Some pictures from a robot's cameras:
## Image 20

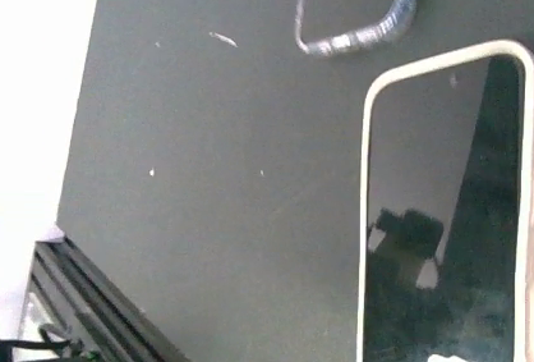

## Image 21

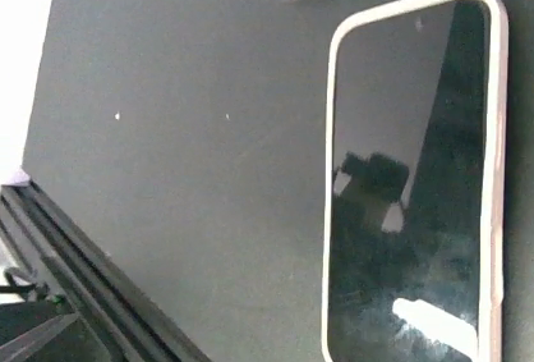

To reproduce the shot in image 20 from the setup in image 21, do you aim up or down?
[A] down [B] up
[B] up
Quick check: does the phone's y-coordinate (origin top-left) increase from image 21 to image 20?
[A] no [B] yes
[B] yes
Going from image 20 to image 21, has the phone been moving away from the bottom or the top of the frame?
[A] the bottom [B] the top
[A] the bottom
